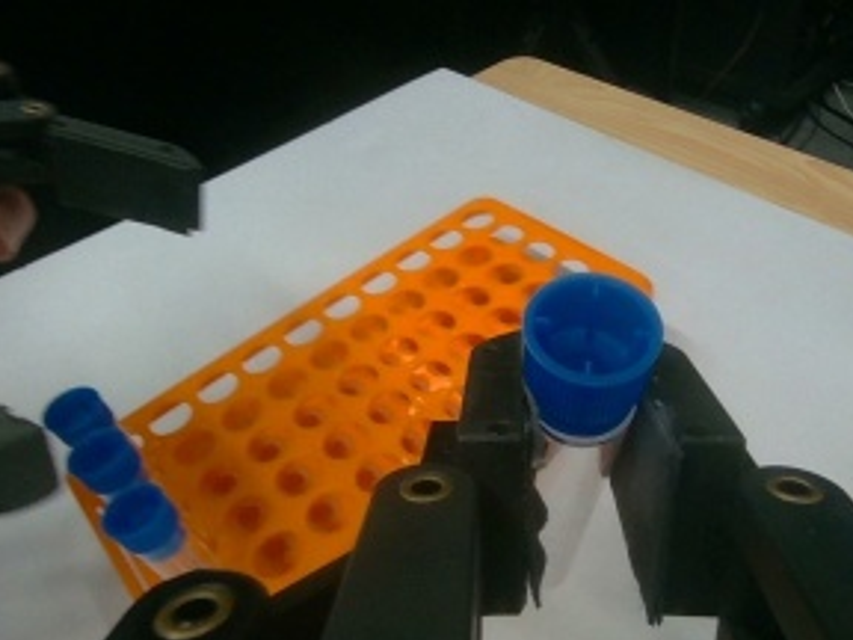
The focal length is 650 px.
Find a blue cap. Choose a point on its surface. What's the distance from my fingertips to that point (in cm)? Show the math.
Where the fingertips would meet: at (559, 392), depth ≈ 11.2 cm
Blue cap: at (593, 348), depth ≈ 7.2 cm
Ahead = object depth − fingertip depth = 7.2 − 11.2 = -4.0 cm
Right of the fingertips ≈ 0.1 cm
Down from the fingertips ≈ -0.7 cm
Total distance = √(ahead² + right² + down²) = √((-4.0)² + 0.1² + (-0.7)²) = 4.1 cm
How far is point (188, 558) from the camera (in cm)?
19.0
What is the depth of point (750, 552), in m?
0.066
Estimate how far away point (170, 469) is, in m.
0.254
